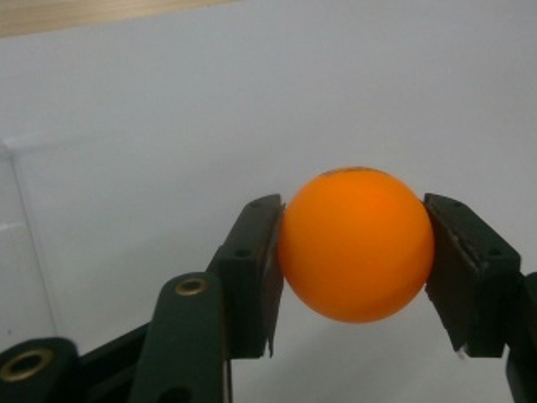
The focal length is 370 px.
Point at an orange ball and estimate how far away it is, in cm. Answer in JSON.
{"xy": [354, 242], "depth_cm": 7.0}
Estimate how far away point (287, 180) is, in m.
0.22
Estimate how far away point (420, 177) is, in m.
0.24
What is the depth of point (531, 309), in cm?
6.2
